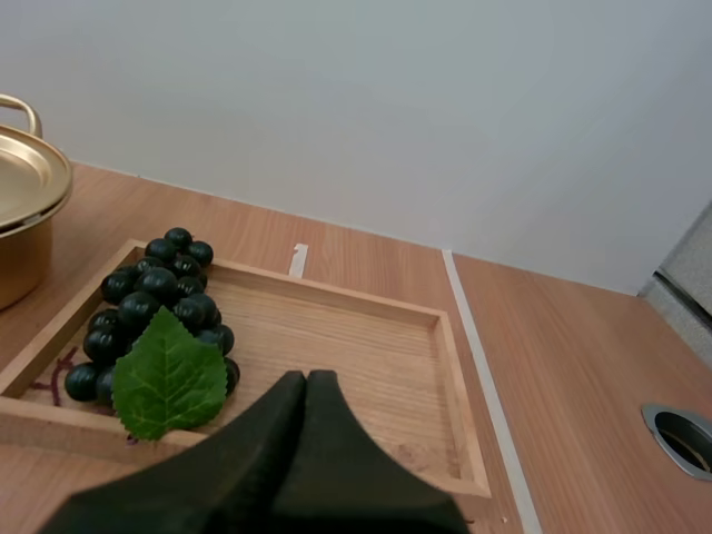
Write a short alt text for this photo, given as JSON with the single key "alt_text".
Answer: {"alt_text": "A bunch of dark grapes with a green leaf in a wooden tray on a table, beside a gold-coloured pot"}
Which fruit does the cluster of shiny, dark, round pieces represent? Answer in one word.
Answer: Grapes
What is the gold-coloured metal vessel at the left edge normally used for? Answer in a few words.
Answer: Cooking food
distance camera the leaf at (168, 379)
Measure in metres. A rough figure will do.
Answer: The depth is 0.21 m.
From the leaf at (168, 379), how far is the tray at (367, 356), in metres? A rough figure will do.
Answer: Just about 0.15 m.
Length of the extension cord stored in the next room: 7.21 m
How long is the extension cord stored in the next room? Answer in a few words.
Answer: 7.21 m
